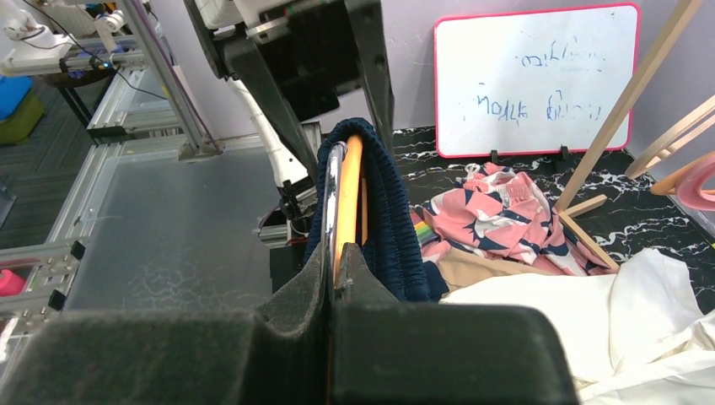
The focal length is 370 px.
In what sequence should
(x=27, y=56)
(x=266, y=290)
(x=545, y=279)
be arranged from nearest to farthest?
(x=545, y=279) < (x=266, y=290) < (x=27, y=56)

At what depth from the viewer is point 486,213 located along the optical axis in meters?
0.68

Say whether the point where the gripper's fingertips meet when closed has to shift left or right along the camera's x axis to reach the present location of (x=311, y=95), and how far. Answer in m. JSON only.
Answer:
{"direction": "left", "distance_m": 0.029}

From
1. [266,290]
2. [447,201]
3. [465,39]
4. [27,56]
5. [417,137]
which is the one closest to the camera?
[266,290]

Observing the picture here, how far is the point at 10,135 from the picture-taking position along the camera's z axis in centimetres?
204.3

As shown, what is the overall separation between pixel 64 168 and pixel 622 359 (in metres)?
2.48

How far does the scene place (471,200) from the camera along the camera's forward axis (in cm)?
69.2

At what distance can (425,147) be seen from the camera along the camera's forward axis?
885 millimetres

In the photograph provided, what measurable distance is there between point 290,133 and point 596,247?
2.018ft

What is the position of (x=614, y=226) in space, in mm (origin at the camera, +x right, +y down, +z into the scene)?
(512, 41, 724)

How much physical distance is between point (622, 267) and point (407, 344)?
0.72 m

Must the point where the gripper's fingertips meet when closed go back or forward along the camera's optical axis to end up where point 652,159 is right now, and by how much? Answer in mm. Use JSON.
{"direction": "forward", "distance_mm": 190}

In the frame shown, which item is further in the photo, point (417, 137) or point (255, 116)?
point (417, 137)

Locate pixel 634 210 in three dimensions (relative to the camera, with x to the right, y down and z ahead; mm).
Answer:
(570, 9, 746)

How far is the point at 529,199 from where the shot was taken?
2.232ft

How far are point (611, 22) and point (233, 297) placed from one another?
93.0 centimetres

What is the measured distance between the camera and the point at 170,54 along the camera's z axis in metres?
0.76

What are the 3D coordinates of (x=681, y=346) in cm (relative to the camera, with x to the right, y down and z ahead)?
(41.6, 18.0, 46.5)

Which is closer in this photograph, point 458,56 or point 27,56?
point 458,56

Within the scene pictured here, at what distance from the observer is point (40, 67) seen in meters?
1.09

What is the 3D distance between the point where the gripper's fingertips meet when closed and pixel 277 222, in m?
0.63

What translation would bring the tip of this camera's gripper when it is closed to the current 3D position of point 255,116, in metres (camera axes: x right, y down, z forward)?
(-0.157, -0.163, 0.441)

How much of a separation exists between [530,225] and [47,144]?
2.58 metres

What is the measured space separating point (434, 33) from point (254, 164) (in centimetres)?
50.3

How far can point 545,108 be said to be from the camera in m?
0.80

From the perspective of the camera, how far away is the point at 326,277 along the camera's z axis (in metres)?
0.10
